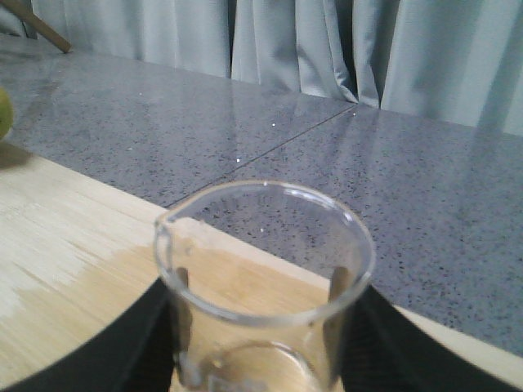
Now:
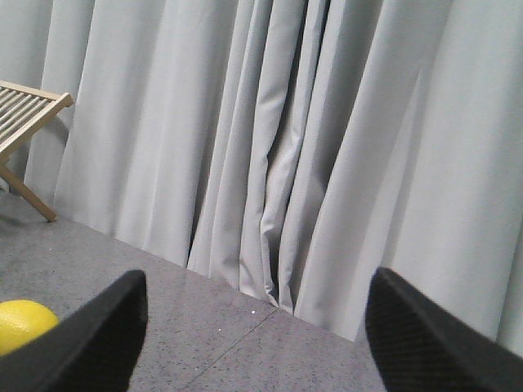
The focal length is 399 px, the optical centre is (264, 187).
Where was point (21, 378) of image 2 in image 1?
on the gripper
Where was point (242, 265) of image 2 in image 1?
[301, 57]
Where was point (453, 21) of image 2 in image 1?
out of view
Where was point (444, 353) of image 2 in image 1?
on the gripper
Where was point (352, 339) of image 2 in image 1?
[474, 124]
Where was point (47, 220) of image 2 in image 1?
[63, 52]
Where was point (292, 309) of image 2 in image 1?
[377, 100]
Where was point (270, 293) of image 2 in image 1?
[344, 84]
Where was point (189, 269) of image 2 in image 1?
[233, 79]
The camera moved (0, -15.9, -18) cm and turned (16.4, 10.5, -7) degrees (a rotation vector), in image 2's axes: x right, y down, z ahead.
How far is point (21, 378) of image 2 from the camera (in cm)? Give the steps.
Match in image 1: it moves with the camera, so can't triangulate
Depth ≈ 6.4 cm
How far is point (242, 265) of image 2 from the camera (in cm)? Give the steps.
Match in image 1: (301, 57)
Lens distortion: small
Corrected for the turn = (301, 57) rotated by (-16.4, -10.5, 7) degrees = (235, 176)
Shift in y = 176 − 265 = -89 px
Pixels from centre = 176 − 187 = -11 px
Depth = (focal length × move down − pixels from centre × move ahead) ÷ shift = (399 × (-15.9) − (-11) × (-18)) ÷ (-89) = (-6344.1 − 198) ÷ (-89) = -6542.1 ÷ (-89) = 73.5 cm
